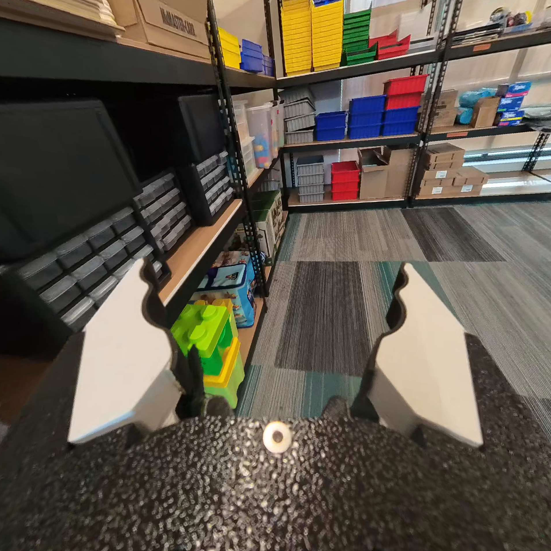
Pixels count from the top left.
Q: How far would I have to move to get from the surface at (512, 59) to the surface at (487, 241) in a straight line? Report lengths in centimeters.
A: Straight line: 179.0 centimeters.
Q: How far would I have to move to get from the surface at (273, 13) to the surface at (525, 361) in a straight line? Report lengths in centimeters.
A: Straight line: 314.3 centimeters.
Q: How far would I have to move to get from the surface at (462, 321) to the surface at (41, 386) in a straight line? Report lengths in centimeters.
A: Straight line: 155.0 centimeters.
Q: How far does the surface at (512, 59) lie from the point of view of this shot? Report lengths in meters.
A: About 2.079 meters from the camera.
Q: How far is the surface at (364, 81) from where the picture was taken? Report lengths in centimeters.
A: It's roughly 230.8 centimeters from the lens.
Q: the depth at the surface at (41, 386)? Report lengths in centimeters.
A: It's 6.3 centimeters away.
